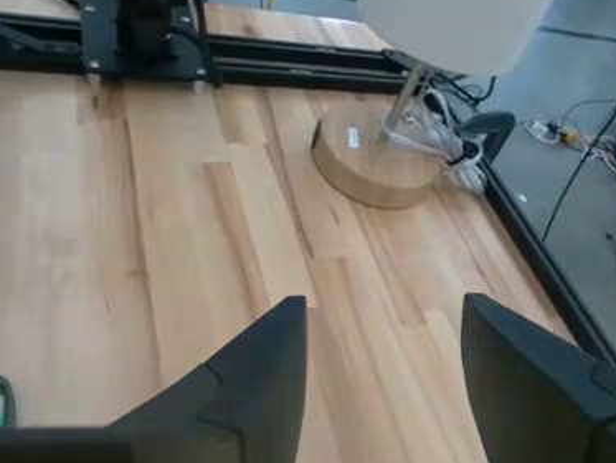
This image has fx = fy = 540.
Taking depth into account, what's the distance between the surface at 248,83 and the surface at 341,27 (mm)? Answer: 228 mm
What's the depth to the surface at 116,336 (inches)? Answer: 15.6 in
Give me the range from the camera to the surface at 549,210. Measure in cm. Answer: 210.8 cm
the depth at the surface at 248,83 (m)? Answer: 0.643 m
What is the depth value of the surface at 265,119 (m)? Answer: 0.606 m
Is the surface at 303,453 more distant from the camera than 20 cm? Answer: yes
